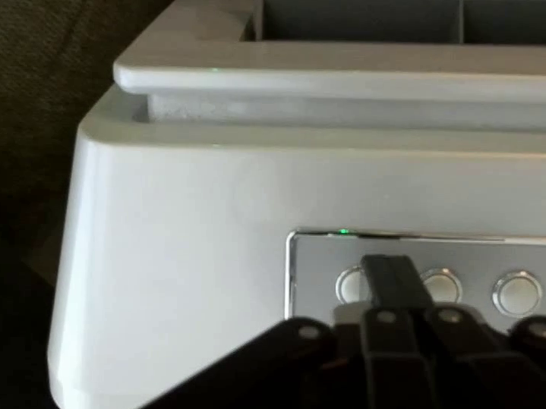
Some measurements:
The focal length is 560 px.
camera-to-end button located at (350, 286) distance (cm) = 18.2
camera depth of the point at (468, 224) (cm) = 17.5
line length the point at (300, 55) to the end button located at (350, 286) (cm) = 8.1
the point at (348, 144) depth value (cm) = 17.7
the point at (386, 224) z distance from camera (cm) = 17.8
